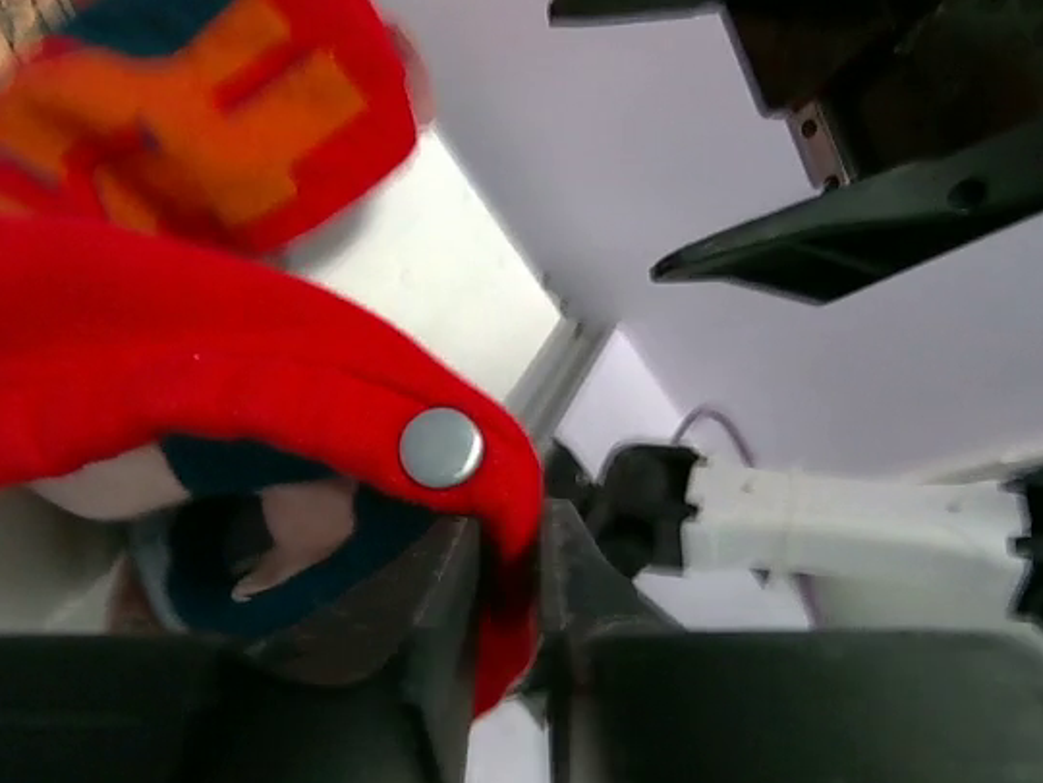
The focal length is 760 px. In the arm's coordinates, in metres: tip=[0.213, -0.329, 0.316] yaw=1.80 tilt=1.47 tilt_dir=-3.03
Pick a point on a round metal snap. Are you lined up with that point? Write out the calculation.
Round metal snap: at (441, 447)
Spot straight below the gripper: (31, 695)
Error right in the picture ~ -0.024 m (measured in the arm's xy plane; from this camera angle, the point appears right of the landing spot)
Error up in the picture ~ 0.003 m
Picture right, in the arm's axes = (cos(yaw), sin(yaw)) = (cos(1.80), sin(1.80)) = (-0.227, 0.974)
Picture up, in the arm's axes = (-sin(yaw), cos(yaw)) = (-0.974, -0.227)
Move = error right * picture right + error up * picture up = -0.024 * (-0.227, 0.974) + 0.003 * (-0.974, -0.227) = (0.003, -0.024) m
Goal = tip + move = (0.213, -0.329) + (0.003, -0.024) = (0.216, -0.353) m
Distance to move = sqrt(0.003**2 + (-0.024)**2) = 0.024 m
Lined up (within 0.02 m)? 0.024 >= 0.02, so no
